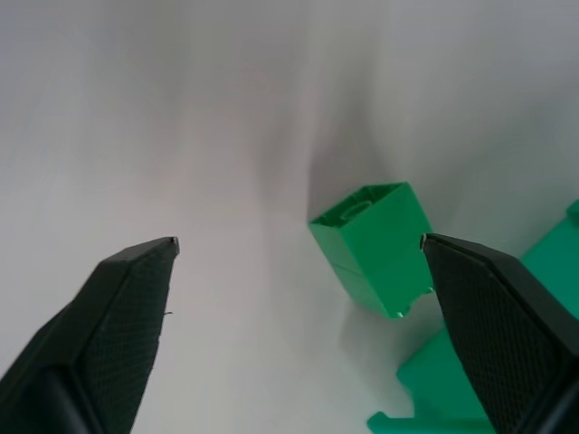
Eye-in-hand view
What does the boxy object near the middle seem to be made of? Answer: Plastic
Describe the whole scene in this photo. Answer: A small green block sits on a pale, plain surface, with a larger green shape partly in view at the lower right. Two dark gripper fingers reach in from the bottom corners. Soft shadows fall across the surface.
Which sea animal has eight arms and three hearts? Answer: An octopus has eight arms and three hearts.
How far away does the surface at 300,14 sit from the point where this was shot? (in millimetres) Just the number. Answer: 151
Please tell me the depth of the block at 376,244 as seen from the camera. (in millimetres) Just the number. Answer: 127
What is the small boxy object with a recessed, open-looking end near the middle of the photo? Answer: It is a small green toy-like block.
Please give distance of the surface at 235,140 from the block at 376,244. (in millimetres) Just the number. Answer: 69
